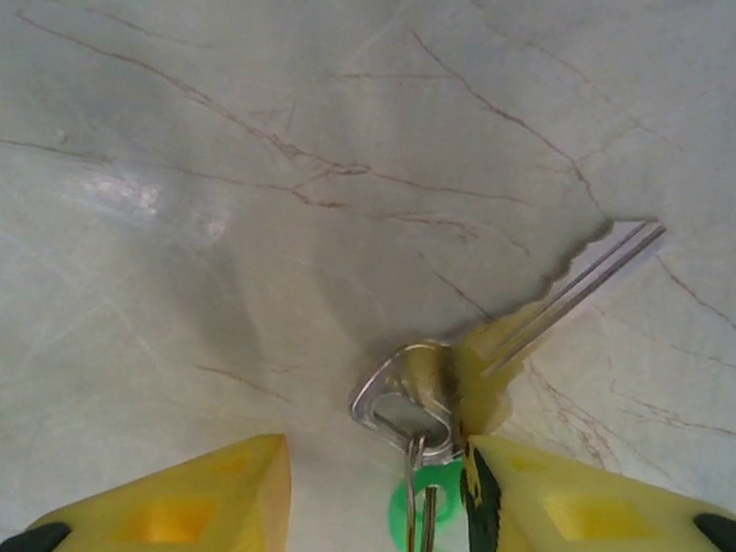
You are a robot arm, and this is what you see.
Query: I'd like to know which is nearer the camera: point (598, 517) or point (432, 471).
Result: point (598, 517)
Query: how far the key at (562, 290) from point (20, 25)
I need it in centimetres.
Result: 8.3
Query: Point (527, 351) — depth in centimetres?
Result: 8.6
Query: Order point (94, 91) and point (319, 402) by distance to the camera: which is closest?
Result: point (94, 91)
Query: How far into the scene is the key at (562, 290), counting from the camera in centimetres?
Result: 8.1
Query: How far away from the viewer does point (63, 27) sit in centimetres?
Result: 6.9
Query: How far off is point (20, 25) from whoever took this picture in centimetres?
Result: 6.9
